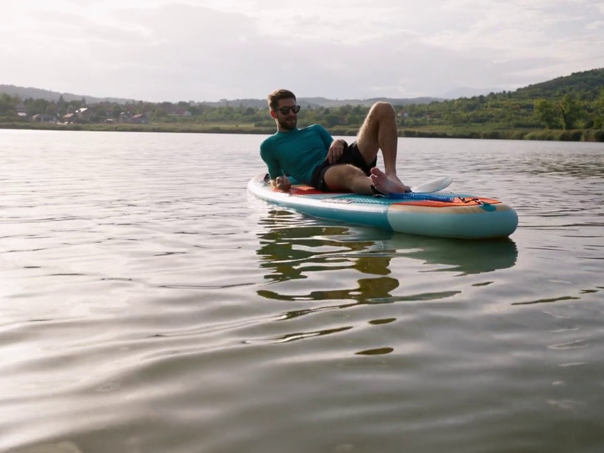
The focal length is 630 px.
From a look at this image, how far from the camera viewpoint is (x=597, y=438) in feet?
6.88

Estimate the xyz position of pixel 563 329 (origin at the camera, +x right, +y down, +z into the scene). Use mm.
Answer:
(1351, 532, 3259)

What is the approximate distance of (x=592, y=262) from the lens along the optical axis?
499 cm

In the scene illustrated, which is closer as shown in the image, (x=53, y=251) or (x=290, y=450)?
(x=290, y=450)

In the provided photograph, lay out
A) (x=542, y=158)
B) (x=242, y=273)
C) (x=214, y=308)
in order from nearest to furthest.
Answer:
(x=214, y=308) → (x=242, y=273) → (x=542, y=158)

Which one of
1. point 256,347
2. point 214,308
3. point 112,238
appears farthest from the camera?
point 112,238

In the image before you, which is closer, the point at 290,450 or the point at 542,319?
the point at 290,450

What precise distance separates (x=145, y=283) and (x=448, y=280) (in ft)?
6.73

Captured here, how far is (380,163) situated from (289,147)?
1263 centimetres

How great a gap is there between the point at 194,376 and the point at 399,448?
949mm

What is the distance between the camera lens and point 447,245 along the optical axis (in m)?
5.69

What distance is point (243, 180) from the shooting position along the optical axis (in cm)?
1348

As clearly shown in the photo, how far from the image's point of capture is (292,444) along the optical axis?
2.05 meters

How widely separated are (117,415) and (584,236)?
541 cm

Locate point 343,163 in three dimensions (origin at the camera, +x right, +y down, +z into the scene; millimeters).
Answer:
(496, -750, 7481)

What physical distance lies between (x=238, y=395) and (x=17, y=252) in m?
3.43

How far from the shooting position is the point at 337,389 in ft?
8.11

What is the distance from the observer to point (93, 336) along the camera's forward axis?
3081 millimetres

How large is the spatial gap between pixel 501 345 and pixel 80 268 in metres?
3.02

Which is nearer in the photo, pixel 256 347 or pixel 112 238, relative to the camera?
pixel 256 347

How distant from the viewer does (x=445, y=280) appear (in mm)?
4333

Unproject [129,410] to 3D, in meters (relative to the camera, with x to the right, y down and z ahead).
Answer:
(-0.62, 0.66, 2.26)

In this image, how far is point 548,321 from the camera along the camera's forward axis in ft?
11.2
